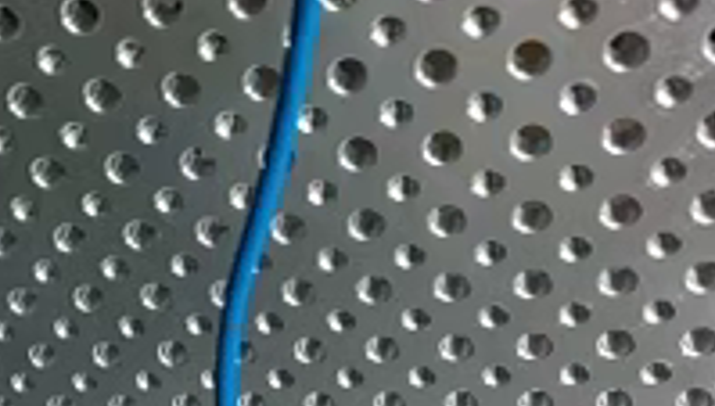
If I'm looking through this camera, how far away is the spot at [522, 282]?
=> That's 282 mm.
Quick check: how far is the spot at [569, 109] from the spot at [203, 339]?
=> ~116 mm
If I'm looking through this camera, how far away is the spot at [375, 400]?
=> That's 304 mm.
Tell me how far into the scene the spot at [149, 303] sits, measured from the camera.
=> Estimated at 294 mm.
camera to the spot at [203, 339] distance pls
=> Estimated at 298 mm.
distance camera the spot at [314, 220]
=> 274 mm, roughly.
